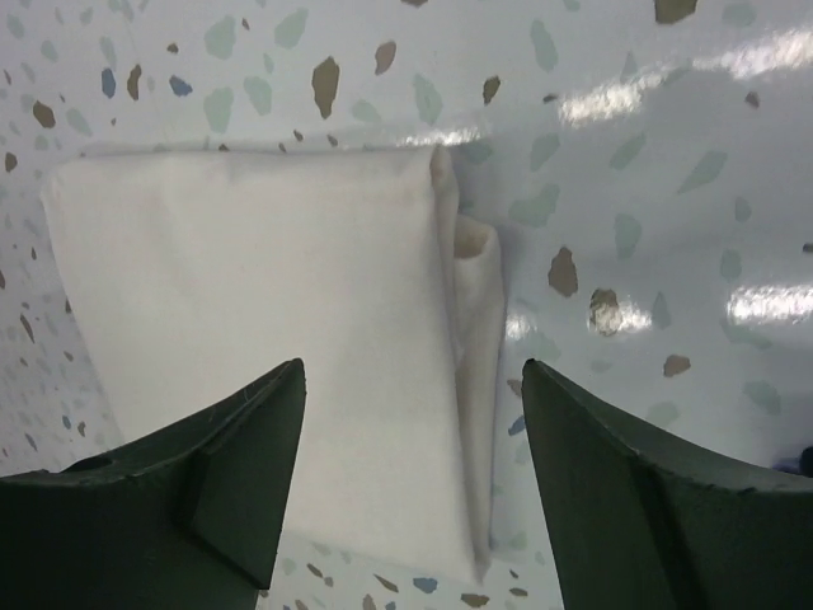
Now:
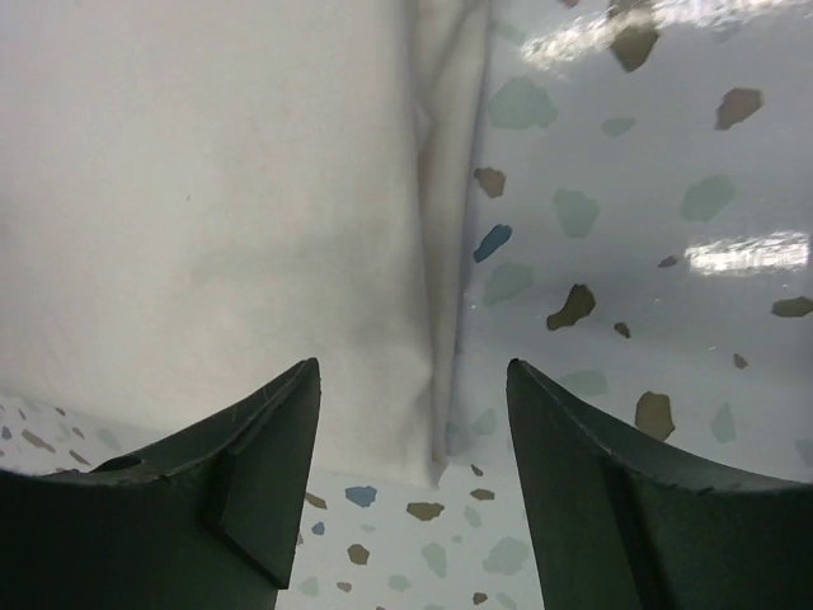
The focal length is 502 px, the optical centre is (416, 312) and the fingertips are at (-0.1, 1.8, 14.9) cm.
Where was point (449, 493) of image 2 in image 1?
[492, 589]
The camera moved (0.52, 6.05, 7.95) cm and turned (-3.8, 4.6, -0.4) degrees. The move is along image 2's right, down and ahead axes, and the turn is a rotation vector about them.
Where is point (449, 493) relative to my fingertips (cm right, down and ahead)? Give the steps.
In image 1: (492, 589)
Lens distortion: too large to triangulate
Depth: about 21.6 cm
Right of the camera = (x - centre x) * depth / focal length = (449 - 416) * 21.6 / 502 = 1.4 cm
Down from the camera = (y - centre y) * depth / focal length = (493 - 312) * 21.6 / 502 = 7.8 cm
Offset = (right, down, depth) - fingertips = (1.4, 7.8, 21.6) - (-0.1, 1.8, 14.9) = (1.5, 6.0, 6.7) cm
Between the fingers? no
